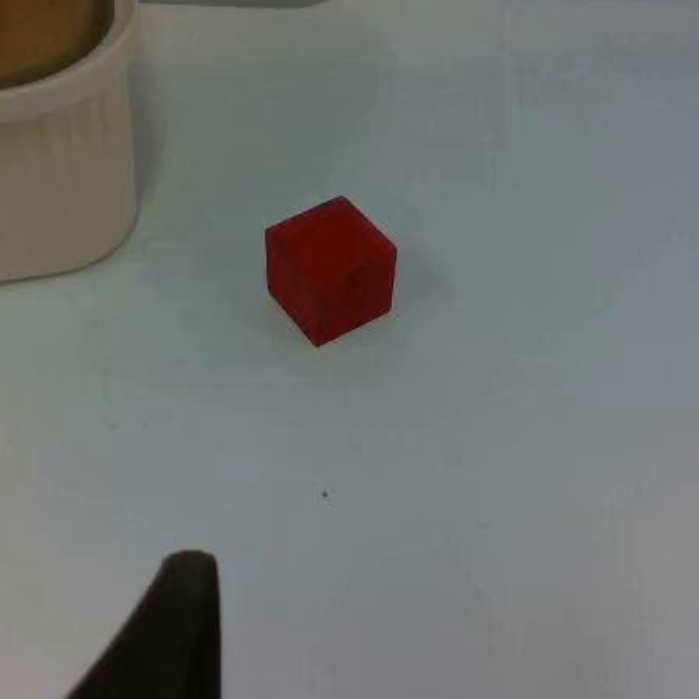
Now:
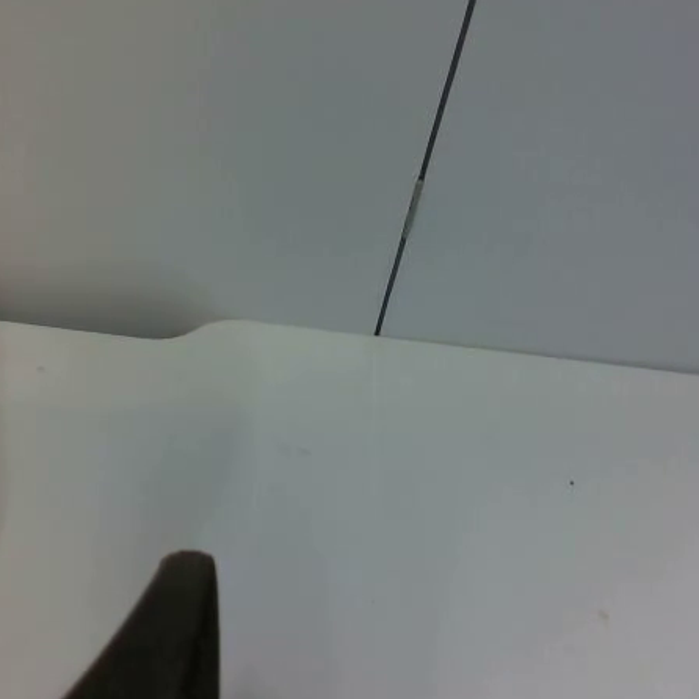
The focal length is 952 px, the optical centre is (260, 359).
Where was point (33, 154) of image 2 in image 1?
out of view
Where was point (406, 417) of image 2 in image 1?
[540, 50]
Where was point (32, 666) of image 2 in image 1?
[205, 228]
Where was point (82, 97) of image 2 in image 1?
out of view
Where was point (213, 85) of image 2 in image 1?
out of view
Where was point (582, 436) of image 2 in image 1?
out of view
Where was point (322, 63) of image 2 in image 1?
out of view
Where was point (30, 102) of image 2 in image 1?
out of view
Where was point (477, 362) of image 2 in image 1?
[610, 7]
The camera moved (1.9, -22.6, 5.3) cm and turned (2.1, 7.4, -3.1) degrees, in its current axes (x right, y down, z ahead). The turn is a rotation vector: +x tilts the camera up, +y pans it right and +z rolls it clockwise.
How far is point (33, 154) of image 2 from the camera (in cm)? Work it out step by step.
In image 1: out of view, so can't triangulate
Depth by eye ≈ 59.6 cm
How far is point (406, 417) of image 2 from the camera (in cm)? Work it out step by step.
In image 1: (540, 50)
Lens distortion: small
Without the rotation = (540, 50) rotated by (-2.1, -7.4, 3.1) degrees = (423, 108)
Shift in y = 108 - 417 = -309 px
Pixels from centre = 108 - 359 = -251 px
Depth = (focal length * move down - pixels from centre * move ahead) / shift = (952 * (-22.6) - (-251) * 5.3) / (-309) = (-21515.2 - (-1330.3)) / (-309) = -20184.9 / (-309) = 65.3 cm
